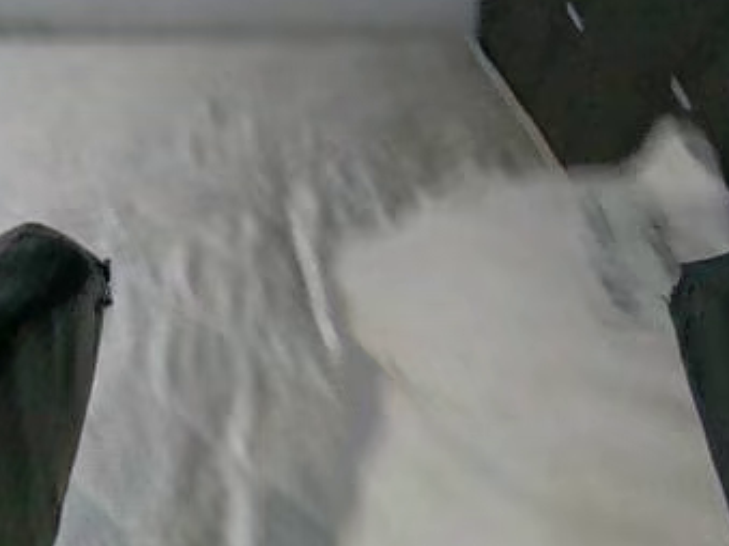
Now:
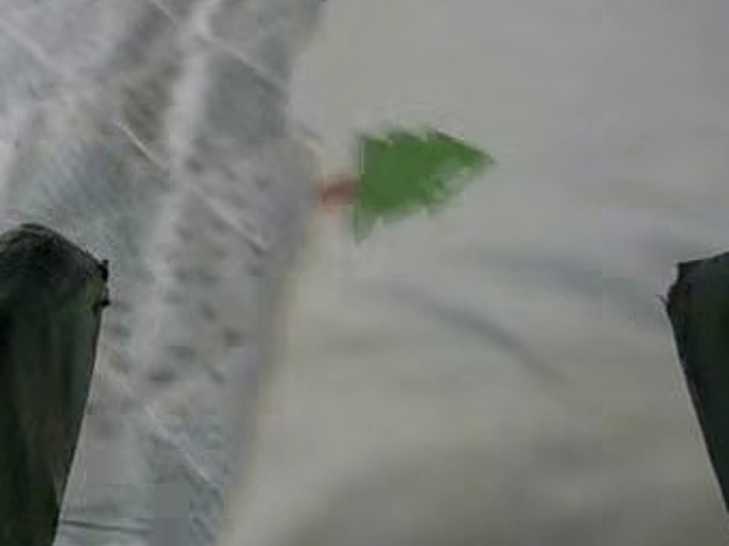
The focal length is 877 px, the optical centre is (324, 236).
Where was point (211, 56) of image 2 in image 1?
[254, 491]
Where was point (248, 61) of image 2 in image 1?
[288, 493]
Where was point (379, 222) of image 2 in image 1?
out of view
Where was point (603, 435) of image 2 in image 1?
out of view
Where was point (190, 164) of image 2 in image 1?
out of view
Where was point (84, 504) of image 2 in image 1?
out of view
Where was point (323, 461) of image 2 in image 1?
out of view
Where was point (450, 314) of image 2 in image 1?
out of view
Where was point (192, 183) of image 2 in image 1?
out of view
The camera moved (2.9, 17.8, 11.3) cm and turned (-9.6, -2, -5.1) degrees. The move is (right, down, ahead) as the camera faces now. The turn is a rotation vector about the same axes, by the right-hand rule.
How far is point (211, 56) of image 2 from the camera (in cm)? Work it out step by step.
Match in image 1: (254, 491)
Lens distortion: small
With the camera's turn undone = (254, 491) rotated by (9.6, 2, 5.1) degrees = (271, 332)
Disparity in y = 332 - 56 = 276 px
Pixels from centre = 332 - 236 = 96 px
Depth = (focal length · move down - pixels from centre · move ahead) / disparity = (877 · 17.8 - 96 · 11.3) / 276 = (15610.6 - 1084.8) / 276 = 14525.8 / 276 = 52.6 cm
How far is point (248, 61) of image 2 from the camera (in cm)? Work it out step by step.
Match in image 1: (288, 493)
Lens distortion: small
With the camera's turn undone = (288, 493) rotated by (9.6, 2, 5.1) degrees = (304, 337)
Disparity in y = 337 - 61 = 276 px
Pixels from centre = 337 - 236 = 101 px
Depth = (focal length · move down - pixels from centre · move ahead) / disparity = (877 · 17.8 - 101 · 11.3) / 276 = (15610.6 - 1141.3) / 276 = 14469.3 / 276 = 52.4 cm
